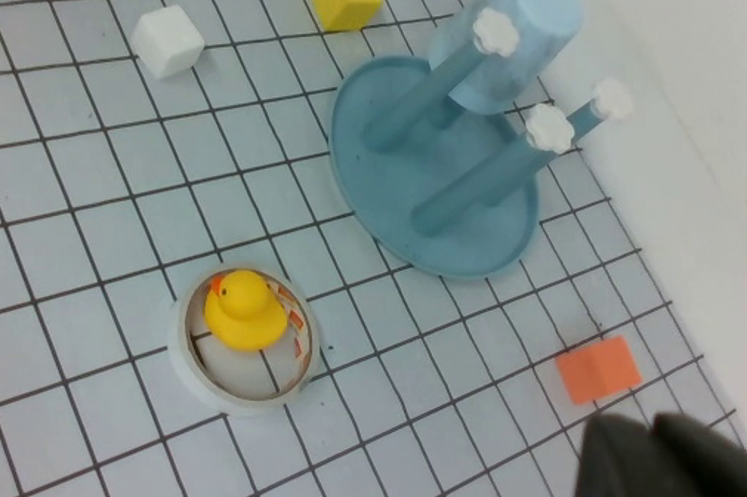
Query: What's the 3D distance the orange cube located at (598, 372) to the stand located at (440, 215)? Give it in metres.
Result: ~0.158 metres
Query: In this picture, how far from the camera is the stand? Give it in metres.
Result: ~0.622 metres
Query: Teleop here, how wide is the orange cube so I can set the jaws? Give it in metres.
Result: ~0.052 metres
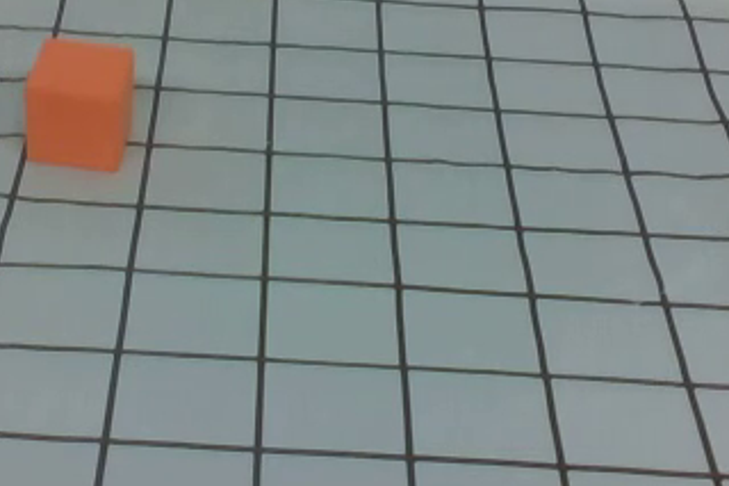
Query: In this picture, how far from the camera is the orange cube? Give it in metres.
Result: ~0.533 metres
